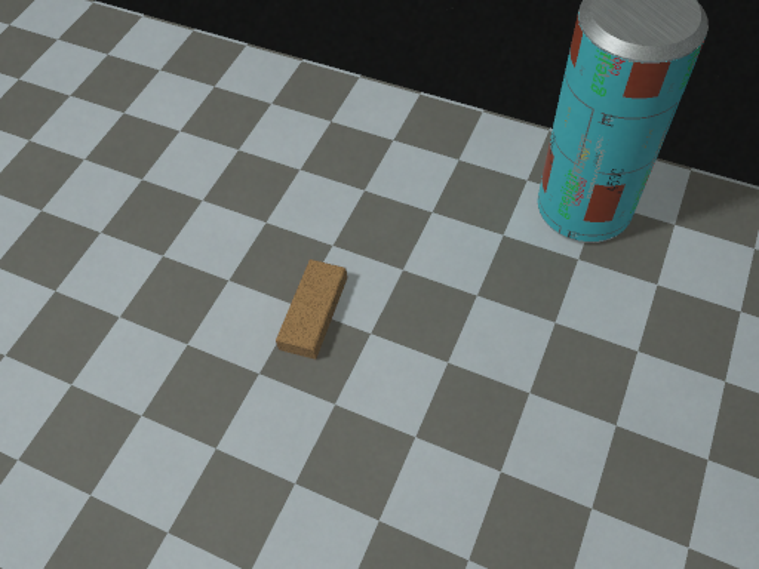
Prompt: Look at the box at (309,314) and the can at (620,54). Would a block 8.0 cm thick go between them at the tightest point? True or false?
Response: True

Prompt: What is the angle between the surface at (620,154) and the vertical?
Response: 0°

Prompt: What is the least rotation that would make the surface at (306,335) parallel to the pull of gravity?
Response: 90°

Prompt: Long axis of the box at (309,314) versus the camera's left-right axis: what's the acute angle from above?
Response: 73°

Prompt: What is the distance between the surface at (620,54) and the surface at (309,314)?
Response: 18.9 cm

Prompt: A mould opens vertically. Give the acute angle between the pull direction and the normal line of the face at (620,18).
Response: 0°

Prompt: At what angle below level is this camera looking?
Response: 58°

